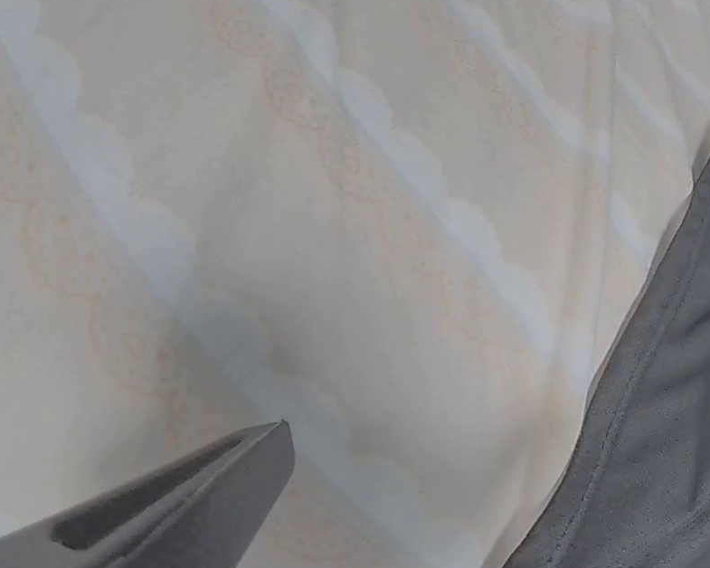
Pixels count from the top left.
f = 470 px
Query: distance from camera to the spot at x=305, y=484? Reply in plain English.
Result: From the lens, the spot at x=305, y=484 is about 120 millimeters away.
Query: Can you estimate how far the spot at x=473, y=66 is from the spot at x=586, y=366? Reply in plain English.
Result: The vector from the spot at x=586, y=366 to the spot at x=473, y=66 has a length of 123 millimeters.
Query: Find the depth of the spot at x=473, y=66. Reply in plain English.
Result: The estimated depth of the spot at x=473, y=66 from the camera is 168 millimeters.
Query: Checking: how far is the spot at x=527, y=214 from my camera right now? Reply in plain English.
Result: The spot at x=527, y=214 has a depth from the camera of 160 millimeters.
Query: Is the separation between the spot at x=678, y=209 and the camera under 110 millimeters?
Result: no
